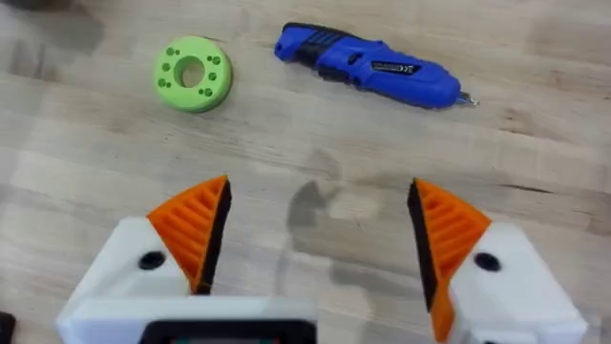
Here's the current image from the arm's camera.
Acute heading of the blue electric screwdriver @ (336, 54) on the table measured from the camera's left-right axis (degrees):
22
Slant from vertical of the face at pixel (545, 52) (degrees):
90
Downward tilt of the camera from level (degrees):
83
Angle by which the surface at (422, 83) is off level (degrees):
15
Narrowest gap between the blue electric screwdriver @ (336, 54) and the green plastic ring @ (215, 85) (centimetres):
6
